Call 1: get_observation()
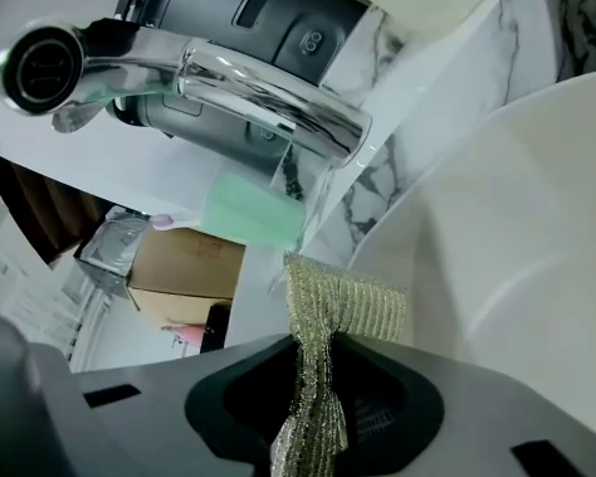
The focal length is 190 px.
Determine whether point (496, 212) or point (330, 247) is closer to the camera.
Point (496, 212) is the nearer one.
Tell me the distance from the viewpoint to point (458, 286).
I'd say 10.9 centimetres.
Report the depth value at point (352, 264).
12.7 centimetres from the camera.
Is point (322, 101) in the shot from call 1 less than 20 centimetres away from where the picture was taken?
yep
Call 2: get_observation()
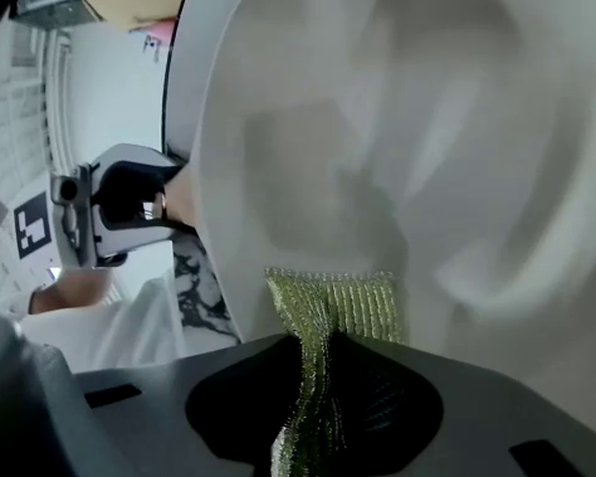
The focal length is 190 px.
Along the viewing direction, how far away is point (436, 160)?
It's roughly 10.2 centimetres from the lens.
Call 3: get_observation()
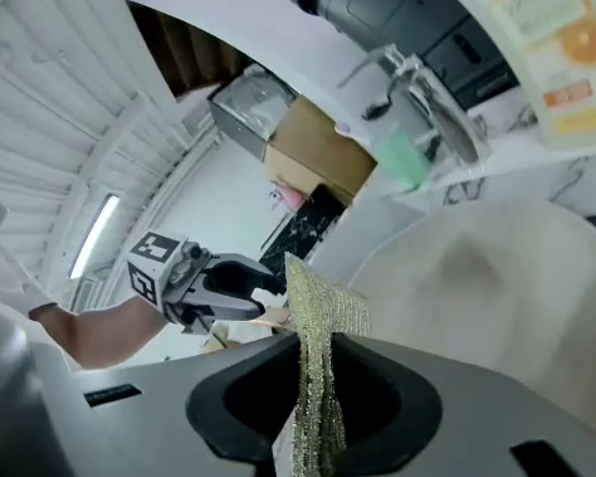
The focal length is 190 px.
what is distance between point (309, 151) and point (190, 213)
~308.1 centimetres
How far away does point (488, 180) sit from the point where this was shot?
Maybe 15.0 centimetres.
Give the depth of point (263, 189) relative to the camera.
Estimated at 329.0 centimetres.
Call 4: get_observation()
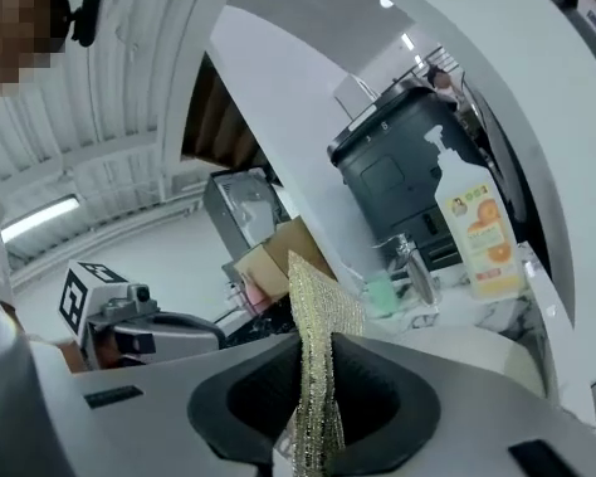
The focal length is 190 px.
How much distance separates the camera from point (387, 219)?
Depth: 73.7 centimetres.
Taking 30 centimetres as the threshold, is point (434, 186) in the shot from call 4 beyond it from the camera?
yep
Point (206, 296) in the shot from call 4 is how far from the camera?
It's roughly 295.7 centimetres from the lens.
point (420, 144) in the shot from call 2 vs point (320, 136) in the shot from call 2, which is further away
I'd go with point (320, 136) in the shot from call 2.
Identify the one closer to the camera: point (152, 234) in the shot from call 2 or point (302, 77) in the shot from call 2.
Point (302, 77) in the shot from call 2 is nearer.
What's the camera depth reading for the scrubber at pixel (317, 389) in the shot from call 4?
Depth: 9.1 centimetres.
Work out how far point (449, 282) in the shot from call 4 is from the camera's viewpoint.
About 34.0 centimetres from the camera.
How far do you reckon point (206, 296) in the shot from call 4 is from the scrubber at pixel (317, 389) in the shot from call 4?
The distance is about 334.8 centimetres.
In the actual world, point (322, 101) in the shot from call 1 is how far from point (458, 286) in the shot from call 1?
It comes to 16.4 centimetres.
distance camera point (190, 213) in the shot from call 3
315.3 centimetres from the camera.
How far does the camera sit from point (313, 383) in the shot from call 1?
Its depth is about 9.3 centimetres.
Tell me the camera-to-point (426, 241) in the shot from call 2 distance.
About 11.3 centimetres.
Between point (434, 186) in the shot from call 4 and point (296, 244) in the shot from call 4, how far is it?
Just about 65.9 centimetres.
